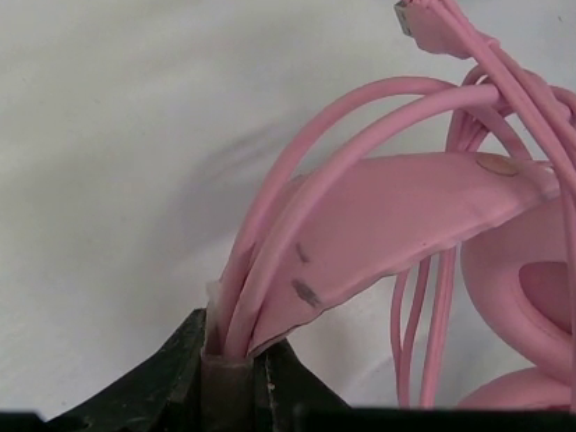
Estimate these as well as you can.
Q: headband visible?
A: yes
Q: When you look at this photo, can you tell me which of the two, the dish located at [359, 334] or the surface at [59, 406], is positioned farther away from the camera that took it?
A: I don't see the dish anywhere in the frame.
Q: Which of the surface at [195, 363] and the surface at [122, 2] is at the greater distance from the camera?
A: Comparing the surface at [195, 363] with the surface at [122, 2], the object at greater depth is the surface at [122, 2].
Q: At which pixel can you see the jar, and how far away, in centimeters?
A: I can't find the jar in this picture.
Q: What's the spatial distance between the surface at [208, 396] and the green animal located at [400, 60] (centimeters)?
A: This photo doesn't show any green animal.
